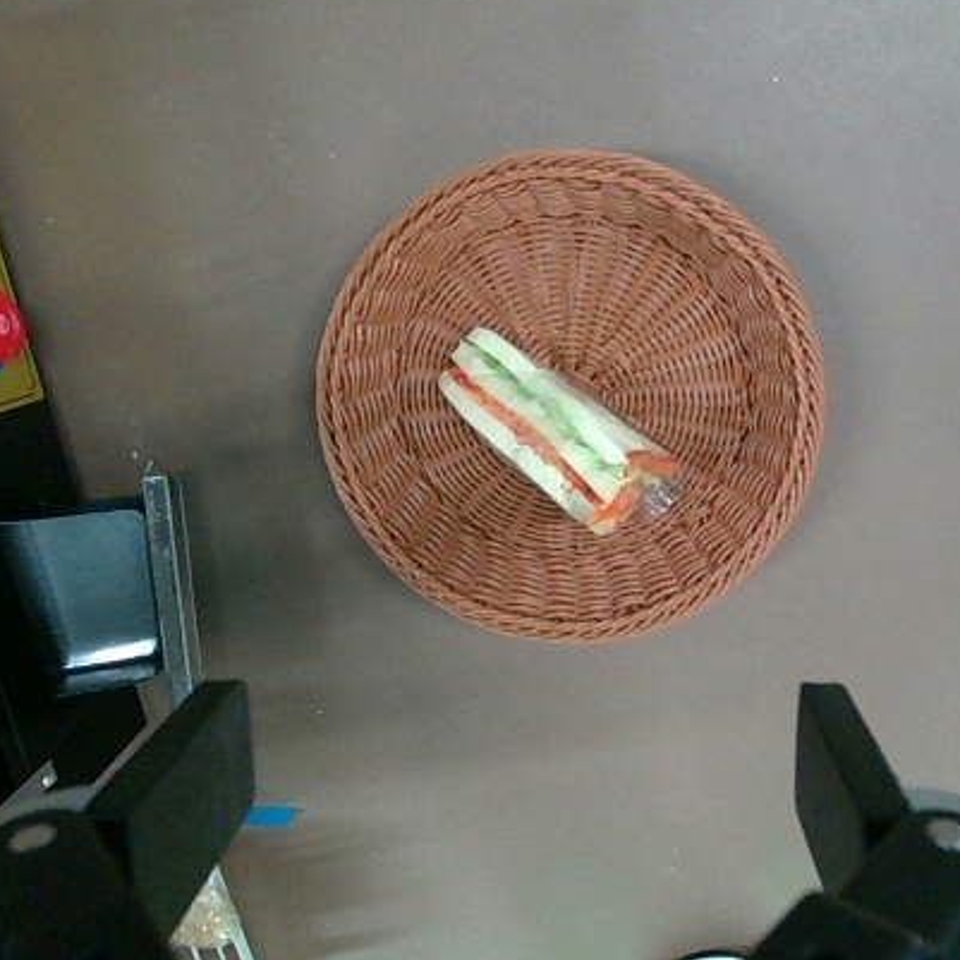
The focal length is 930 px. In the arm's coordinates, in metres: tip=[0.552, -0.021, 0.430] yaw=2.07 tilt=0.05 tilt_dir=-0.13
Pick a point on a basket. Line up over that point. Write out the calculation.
Basket: at (618, 269)
Going straight down, the gripper lands at: (595, 349)
Gap right in the image: about 0.015 m
Gap up in the image: about 0.048 m
Image right, in the arm's axes = (cos(yaw), sin(yaw)) = (cos(2.07), sin(2.07)) = (-0.479, 0.878)
Image up, in the arm's axes = (-sin(yaw), cos(yaw)) = (-0.878, -0.479)
Move = gap right * image right + gap up * image up = 0.015 * (-0.479, 0.878) + 0.048 * (-0.878, -0.479) = (-0.049, -0.010) m
New position = tip + move = (0.552, -0.021) + (-0.049, -0.010) = (0.503, -0.031) m
Distance to move = sqrt((-0.049)^2 + (-0.010)^2) = 0.050 m
Lined up to begin with (within 0.02 m)? 0.050 >= 0.02, so no
